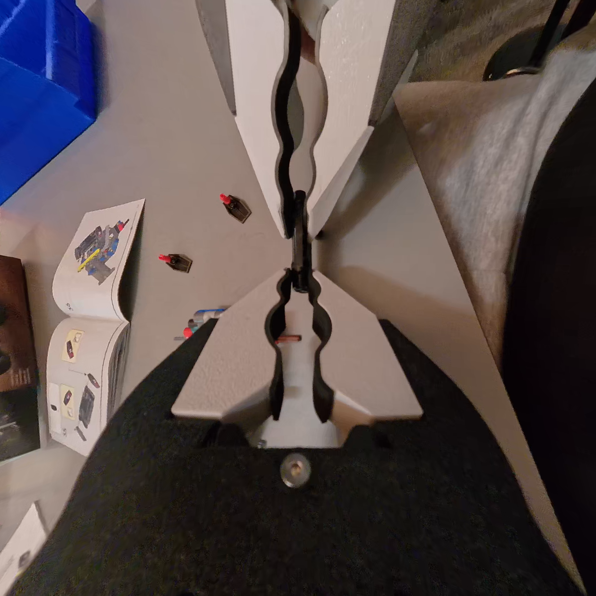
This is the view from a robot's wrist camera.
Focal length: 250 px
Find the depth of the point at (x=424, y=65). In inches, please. 36in
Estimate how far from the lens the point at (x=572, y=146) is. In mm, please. 136mm
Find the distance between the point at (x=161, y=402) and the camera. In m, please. 0.07m
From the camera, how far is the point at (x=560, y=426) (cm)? 12cm
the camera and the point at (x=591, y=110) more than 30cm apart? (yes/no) no
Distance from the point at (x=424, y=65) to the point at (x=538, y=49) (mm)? 335mm
